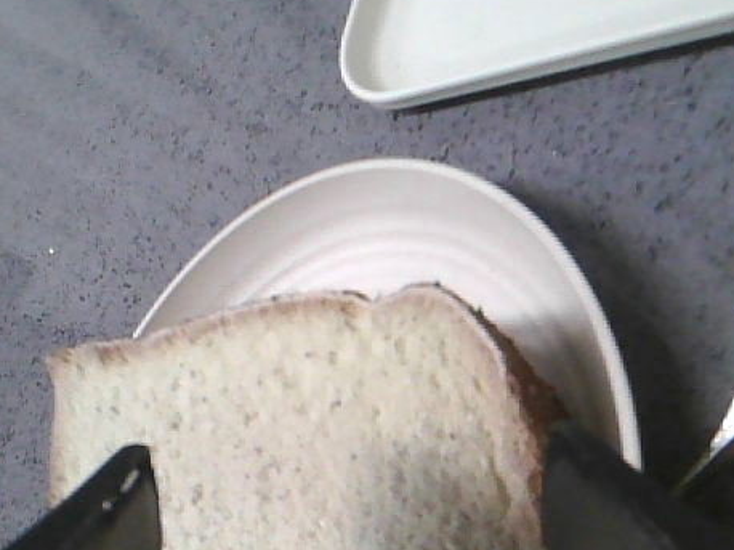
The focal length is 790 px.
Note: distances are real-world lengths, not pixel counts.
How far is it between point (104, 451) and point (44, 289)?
196mm

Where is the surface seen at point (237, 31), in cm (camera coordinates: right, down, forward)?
(-5.9, -11.1, 35.8)

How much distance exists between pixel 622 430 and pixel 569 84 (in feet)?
0.38

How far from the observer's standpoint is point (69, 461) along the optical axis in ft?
0.64

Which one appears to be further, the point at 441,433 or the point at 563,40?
the point at 563,40

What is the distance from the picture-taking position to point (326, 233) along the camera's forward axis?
24.3 centimetres

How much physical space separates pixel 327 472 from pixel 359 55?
16.6 centimetres

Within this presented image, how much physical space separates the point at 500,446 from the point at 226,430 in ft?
0.22

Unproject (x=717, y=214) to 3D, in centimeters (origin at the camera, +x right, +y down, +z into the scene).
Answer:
(7.9, -1.4, 18.1)

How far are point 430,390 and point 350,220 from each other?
0.10 meters

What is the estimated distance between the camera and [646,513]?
0.09 m

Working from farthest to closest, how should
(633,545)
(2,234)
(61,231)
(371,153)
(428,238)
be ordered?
1. (2,234)
2. (61,231)
3. (371,153)
4. (428,238)
5. (633,545)

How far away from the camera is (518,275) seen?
185 millimetres

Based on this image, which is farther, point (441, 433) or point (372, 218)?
point (372, 218)

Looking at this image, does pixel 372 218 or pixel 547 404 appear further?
pixel 372 218

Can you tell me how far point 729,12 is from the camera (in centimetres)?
18.9

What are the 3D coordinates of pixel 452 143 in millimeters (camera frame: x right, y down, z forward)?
(26, -40, 242)

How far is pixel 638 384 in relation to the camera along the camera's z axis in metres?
0.17

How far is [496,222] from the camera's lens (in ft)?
0.62

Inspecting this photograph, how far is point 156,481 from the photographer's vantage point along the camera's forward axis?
0.350 ft

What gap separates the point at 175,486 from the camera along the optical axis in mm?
183

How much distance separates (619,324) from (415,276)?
57 millimetres

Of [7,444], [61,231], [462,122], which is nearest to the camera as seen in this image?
[462,122]
